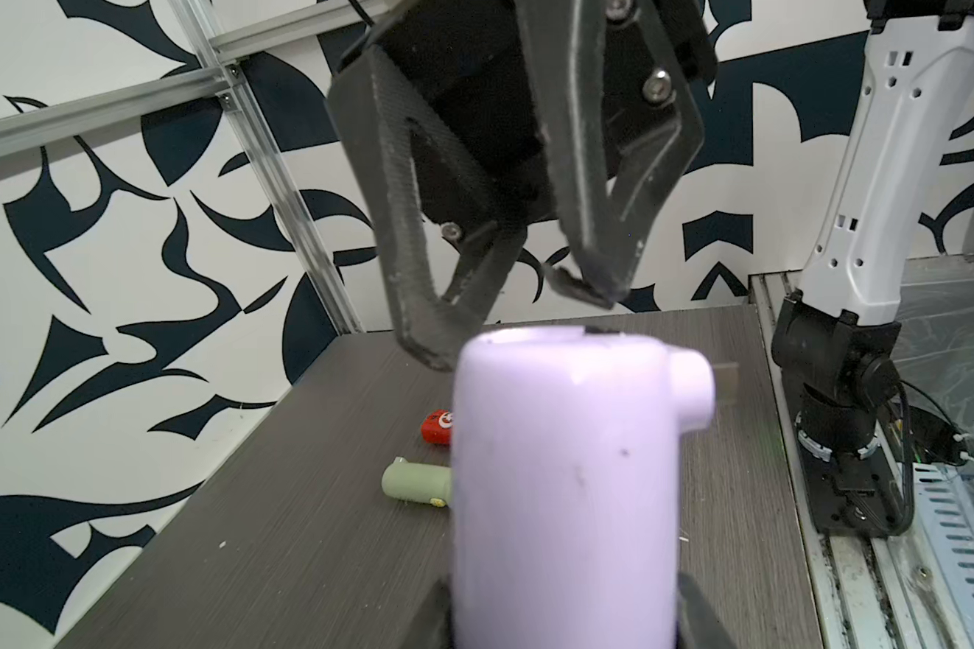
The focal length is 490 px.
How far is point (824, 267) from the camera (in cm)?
38.7
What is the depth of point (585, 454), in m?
0.064
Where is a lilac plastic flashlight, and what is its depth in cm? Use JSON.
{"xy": [577, 405], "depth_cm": 6.4}
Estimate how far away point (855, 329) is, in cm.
37.5
